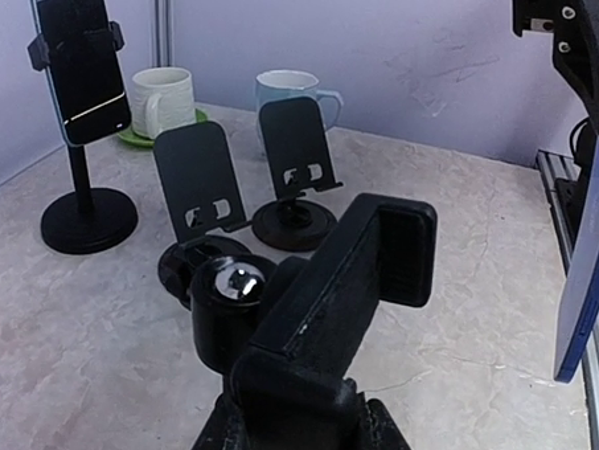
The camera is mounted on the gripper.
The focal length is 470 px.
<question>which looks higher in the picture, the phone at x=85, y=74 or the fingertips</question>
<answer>the phone at x=85, y=74</answer>
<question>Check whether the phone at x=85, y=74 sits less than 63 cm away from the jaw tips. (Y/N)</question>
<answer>Y</answer>
